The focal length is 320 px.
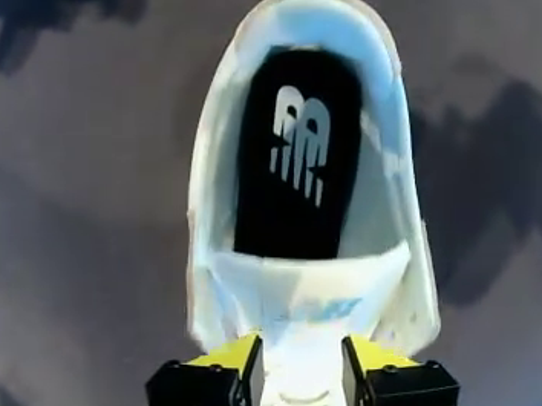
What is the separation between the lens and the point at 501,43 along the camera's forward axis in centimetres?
17.6

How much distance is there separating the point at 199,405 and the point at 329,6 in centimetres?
11.3

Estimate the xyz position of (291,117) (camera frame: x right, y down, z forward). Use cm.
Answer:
(1.0, -4.3, 15.8)

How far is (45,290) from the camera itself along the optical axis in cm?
23.3

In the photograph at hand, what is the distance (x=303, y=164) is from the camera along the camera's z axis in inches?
6.39

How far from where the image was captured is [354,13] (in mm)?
79

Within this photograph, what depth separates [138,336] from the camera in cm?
23.4

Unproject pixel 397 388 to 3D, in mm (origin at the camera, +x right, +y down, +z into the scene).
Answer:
(32, 48, 69)

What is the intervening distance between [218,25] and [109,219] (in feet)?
0.51

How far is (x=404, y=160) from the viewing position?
0.12 metres

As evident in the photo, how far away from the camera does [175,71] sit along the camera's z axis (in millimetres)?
195

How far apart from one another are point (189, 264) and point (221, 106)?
0.437 feet

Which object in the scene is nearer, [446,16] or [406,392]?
[406,392]

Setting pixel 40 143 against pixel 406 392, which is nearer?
pixel 406 392

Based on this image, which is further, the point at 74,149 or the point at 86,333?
the point at 86,333

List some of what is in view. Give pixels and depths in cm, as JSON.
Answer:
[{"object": "insole", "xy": [291, 170], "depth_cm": 16.4}]

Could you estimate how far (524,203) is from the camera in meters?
0.20

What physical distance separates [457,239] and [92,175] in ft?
0.89
